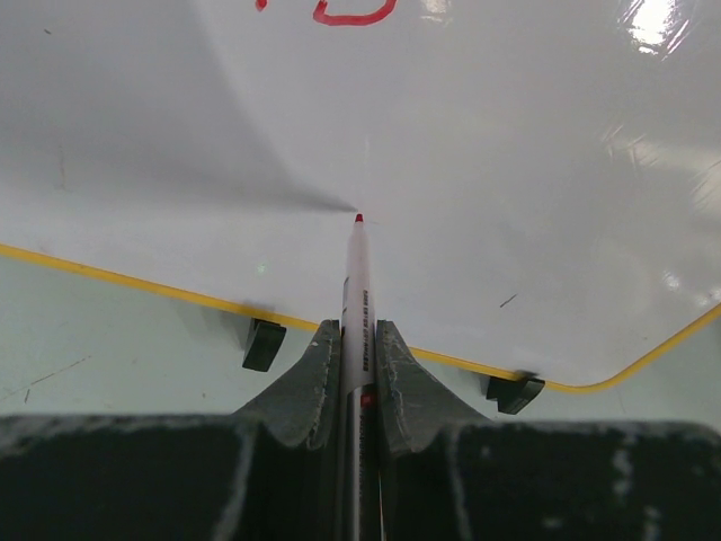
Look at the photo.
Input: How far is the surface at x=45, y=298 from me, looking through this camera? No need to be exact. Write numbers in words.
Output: twenty-three centimetres
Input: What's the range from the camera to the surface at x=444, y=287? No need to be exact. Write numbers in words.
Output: twenty-two centimetres
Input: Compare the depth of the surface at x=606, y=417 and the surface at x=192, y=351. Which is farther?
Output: the surface at x=606, y=417
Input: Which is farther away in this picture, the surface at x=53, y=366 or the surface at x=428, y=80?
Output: the surface at x=53, y=366
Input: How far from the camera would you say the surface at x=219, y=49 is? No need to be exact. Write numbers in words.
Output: fourteen centimetres
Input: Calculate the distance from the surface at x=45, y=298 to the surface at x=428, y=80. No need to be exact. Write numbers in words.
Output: twenty centimetres
